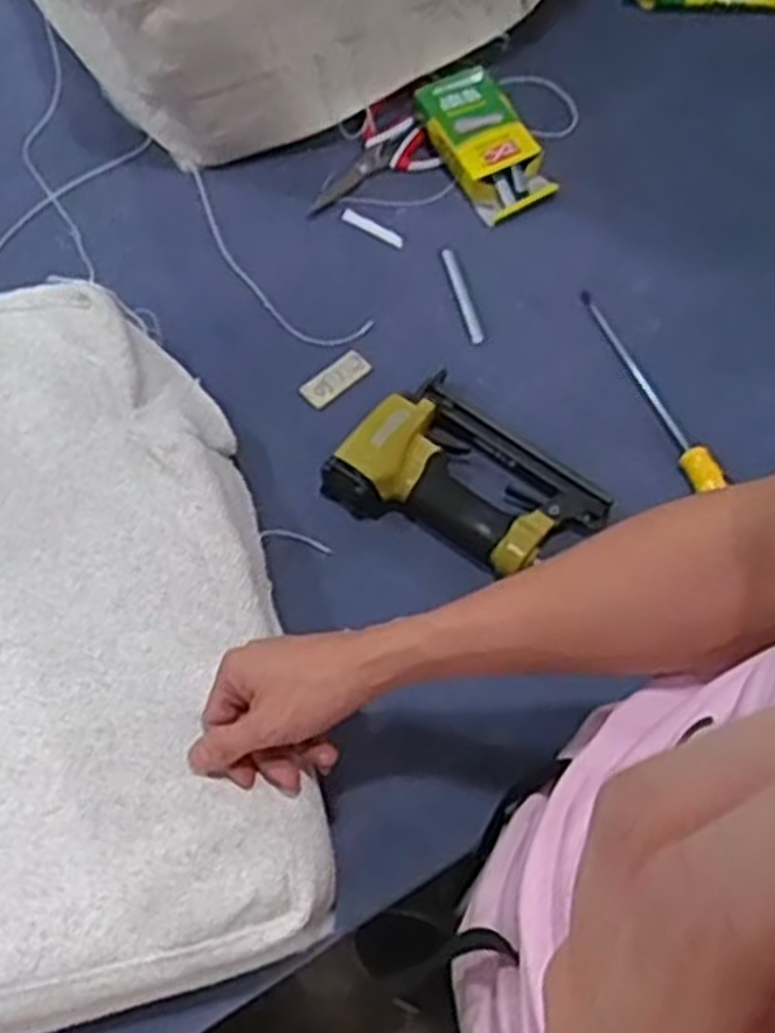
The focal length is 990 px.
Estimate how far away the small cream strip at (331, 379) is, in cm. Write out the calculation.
Endpoints: (306, 403), (366, 357)
Actual size ≈ 6.4 cm
Size in the image = sqrt((366 - 306)^2 + (403 - 357)^2) = 76 px
Distance from the camera = focal length * actual size / size in the image = 990 * 6.4 / 76 = 83.4 cm
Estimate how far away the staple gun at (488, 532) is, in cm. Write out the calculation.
Endpoints: (361, 421), (547, 555)
Actual size ≈ 18.0 cm
Size in the image = sqrt((547 - 361)^2 + (555 - 421)^2) = 229 px
Distance from the camera = focal length * actual size / size in the image = 990 * 18.0 / 229 = 77.8 cm
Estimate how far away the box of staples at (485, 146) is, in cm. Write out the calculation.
Endpoints: (439, 76), (529, 208)
Actual size ≈ 14.7 cm
Size in the image = sqrt((529 - 439)^2 + (208 - 76)^2) = 160 px
Distance from the camera = focal length * actual size / size in the image = 990 * 14.7 / 160 = 91.0 cm
